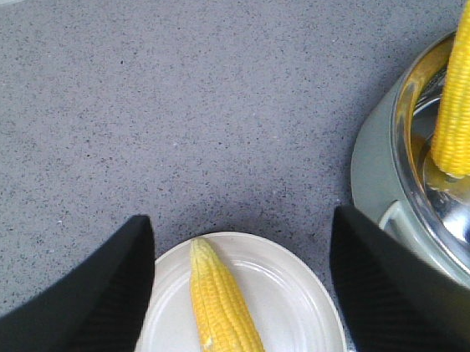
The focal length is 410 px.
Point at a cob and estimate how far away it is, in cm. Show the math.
Location: (227, 329)
Edges: (192, 302), (241, 292)
Span in pixels = √((241 - 192)² + (302 - 292)²) = 50 px
Actual span ≈ 4.1 cm
Depth = focal length × actual span / span in pixels = 410 × 4.1 / 50 = 33.6 cm
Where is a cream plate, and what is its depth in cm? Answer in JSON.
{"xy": [293, 312], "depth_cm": 37.1}
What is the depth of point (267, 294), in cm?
37.6
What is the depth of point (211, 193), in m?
0.424
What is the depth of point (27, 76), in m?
0.476
